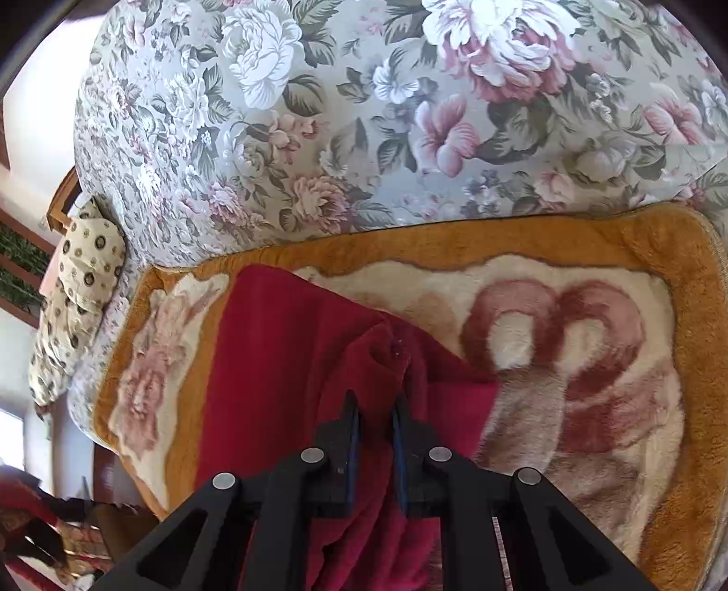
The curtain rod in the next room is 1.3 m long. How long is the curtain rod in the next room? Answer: The curtain rod in the next room is 1.3 m long.
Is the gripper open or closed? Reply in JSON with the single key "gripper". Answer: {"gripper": "closed"}
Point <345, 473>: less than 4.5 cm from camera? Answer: no
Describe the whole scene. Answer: A piece of furniture covered in grey fabric with pink and white flowers has a plush brown and cream patterned cover on its seat. A dark red cloth lies on the cover, with the black gripper's fingers at it. On the left there is a cream cushion with brown spots.
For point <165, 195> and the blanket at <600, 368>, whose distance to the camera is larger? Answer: point <165, 195>
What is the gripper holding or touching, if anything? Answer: A dark red cloth
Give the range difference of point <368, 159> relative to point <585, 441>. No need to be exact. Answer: ~13 cm
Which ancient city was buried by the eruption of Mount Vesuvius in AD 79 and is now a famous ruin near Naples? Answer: Pompeii
